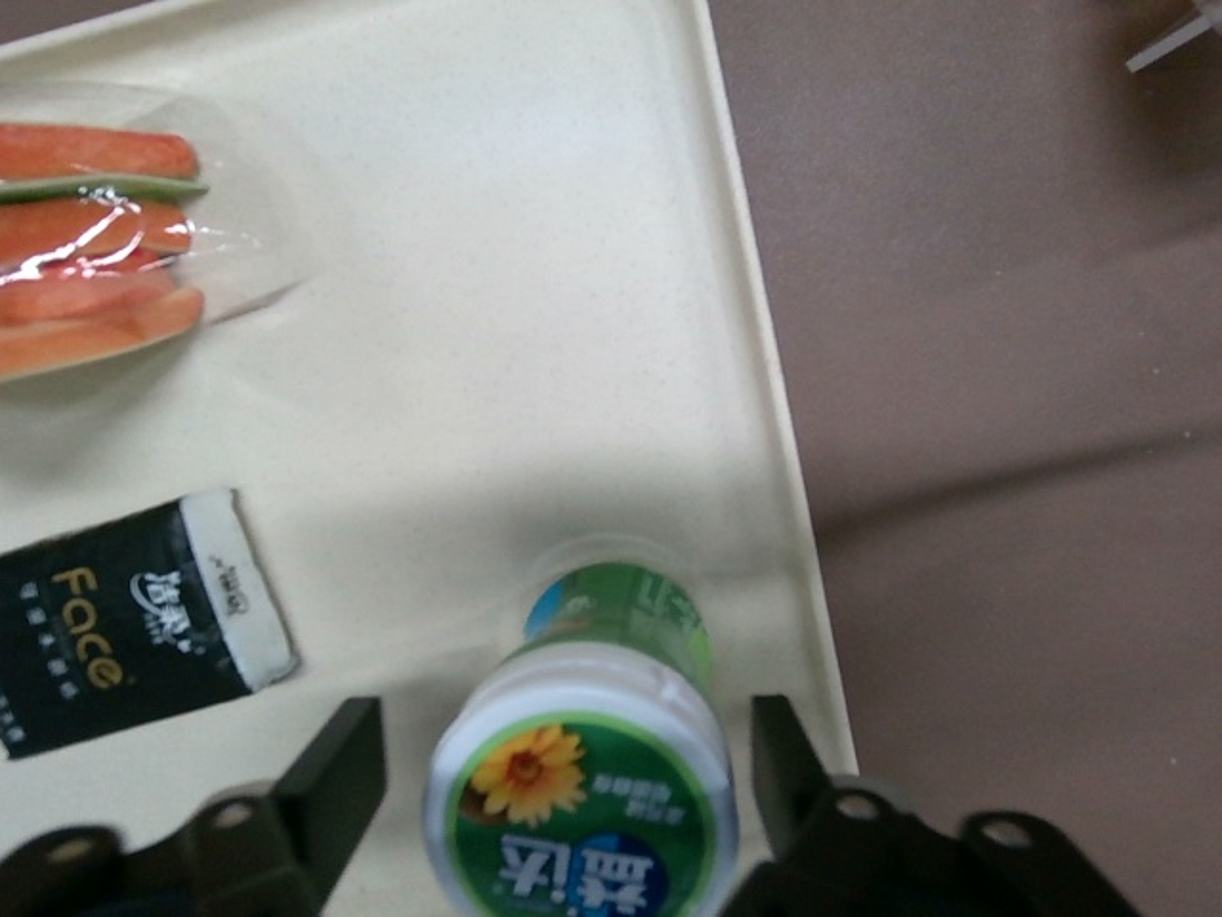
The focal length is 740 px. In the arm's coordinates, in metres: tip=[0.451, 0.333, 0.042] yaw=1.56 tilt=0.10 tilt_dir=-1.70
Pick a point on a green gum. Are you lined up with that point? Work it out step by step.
Green gum: at (590, 772)
Spot straight below the gripper: (573, 712)
Gap right in the image ≈ 0.009 m
Gap up in the image ≈ 0.006 m, after correcting for the viewing angle (in raw pixels, the point is below the landing spot)
Image right, in the arm's axes = (cos(yaw), sin(yaw)) = (cos(1.56), sin(1.56)) = (0.011, 1.000)
Image up, in the arm's axes = (-sin(yaw), cos(yaw)) = (-1.000, 0.011)
Move = gap right · image right + gap up · image up = 0.009 · (0.011, 1.000) + 0.006 · (-1.000, 0.011) = (-0.006, 0.009) m
New position = tip + move = (0.451, 0.333) + (-0.006, 0.009) = (0.445, 0.342) m
Length of the move = √((-0.006)² + 0.009²) = 0.011 m
Lined up (within 0.02 m)? 0.011 < 0.02, so yes
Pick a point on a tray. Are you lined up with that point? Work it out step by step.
Tray: at (573, 285)
Spot straight below the gripper: (573, 712)
Gap right in the image ≈ -0.005 m
Gap up in the image ≈ 0.094 m
Image right, in the arm's axes = (cos(yaw), sin(yaw)) = (cos(1.56), sin(1.56)) = (0.011, 1.000)
Image up, in the arm's axes = (-sin(yaw), cos(yaw)) = (-1.000, 0.011)
Move = gap right · image right + gap up · image up = -0.005 · (0.011, 1.000) + 0.094 · (-1.000, 0.011) = (-0.094, -0.004) m
New position = tip + move = (0.451, 0.333) + (-0.094, -0.004) = (0.357, 0.329) m
Length of the move = √((-0.094)² + (-0.004)²) = 0.094 m
Lined up (within 0.02 m)? 0.094 ≥ 0.02, so no
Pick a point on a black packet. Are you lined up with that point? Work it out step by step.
Black packet: at (136, 623)
Spot straight below the gripper: (573, 712)
Gap right in the image ≈ -0.113 m
Gap up in the image ≈ 0.012 m
Image right, in the arm's axes = (cos(yaw), sin(yaw)) = (cos(1.56), sin(1.56)) = (0.011, 1.000)
Image up, in the arm's axes = (-sin(yaw), cos(yaw)) = (-1.000, 0.011)
Move = gap right · image right + gap up · image up = -0.113 · (0.011, 1.000) + 0.012 · (-1.000, 0.011) = (-0.013, -0.113) m
New position = tip + move = (0.451, 0.333) + (-0.013, -0.113) = (0.438, 0.220) m
Length of the move = √((-0.013)² + (-0.113)²) = 0.114 m
Lined up (within 0.02 m)? 0.114 ≥ 0.02, so no
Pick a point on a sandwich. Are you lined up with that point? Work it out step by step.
Sandwich: at (107, 241)
Spot straight below the gripper: (573, 712)
Gap right in the image ≈ -0.111 m
Gap up in the image ≈ 0.105 m
Image right, in the arm's axes = (cos(yaw), sin(yaw)) = (cos(1.56), sin(1.56)) = (0.011, 1.000)
Image up, in the arm's axes = (-sin(yaw), cos(yaw)) = (-1.000, 0.011)
Move = gap right · image right + gap up · image up = -0.111 · (0.011, 1.000) + 0.105 · (-1.000, 0.011) = (-0.106, -0.110) m
New position = tip + move = (0.451, 0.333) + (-0.106, -0.110) = (0.345, 0.223) m
Length of the move = √((-0.106)² + (-0.110)²) = 0.153 m
Lined up (within 0.02 m)? 0.153 ≥ 0.02, so no
